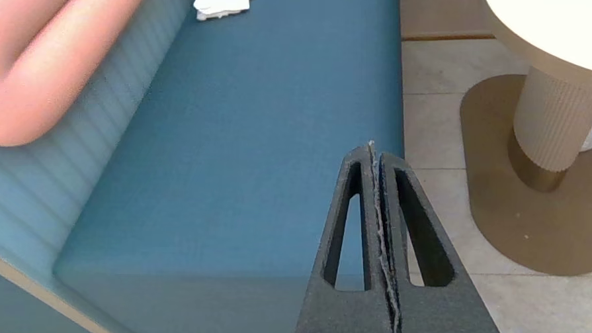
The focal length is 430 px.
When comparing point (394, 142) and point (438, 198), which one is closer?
point (394, 142)

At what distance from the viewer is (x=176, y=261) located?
0.67m

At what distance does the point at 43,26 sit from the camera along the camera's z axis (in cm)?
69.1

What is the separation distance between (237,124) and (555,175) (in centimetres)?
81.0

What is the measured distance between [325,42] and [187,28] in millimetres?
362

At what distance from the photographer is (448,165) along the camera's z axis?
3.900 ft

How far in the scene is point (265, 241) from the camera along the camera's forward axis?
656mm

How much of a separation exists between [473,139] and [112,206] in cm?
97.0

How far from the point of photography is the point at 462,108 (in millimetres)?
1320

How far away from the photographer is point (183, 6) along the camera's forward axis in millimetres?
1108

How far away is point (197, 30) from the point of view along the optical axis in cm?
108.1

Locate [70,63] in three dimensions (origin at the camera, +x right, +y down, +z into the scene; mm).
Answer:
(-348, -159, 701)

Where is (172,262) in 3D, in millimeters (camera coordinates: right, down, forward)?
(-187, 147, 672)

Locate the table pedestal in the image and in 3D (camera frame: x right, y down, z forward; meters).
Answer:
(553,126), at (0.591, -0.092, 0.944)

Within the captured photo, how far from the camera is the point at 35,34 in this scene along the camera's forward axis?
675 mm

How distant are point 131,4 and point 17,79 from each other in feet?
0.91

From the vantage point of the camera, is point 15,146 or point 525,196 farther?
point 525,196

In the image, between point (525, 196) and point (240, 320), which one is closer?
point (240, 320)
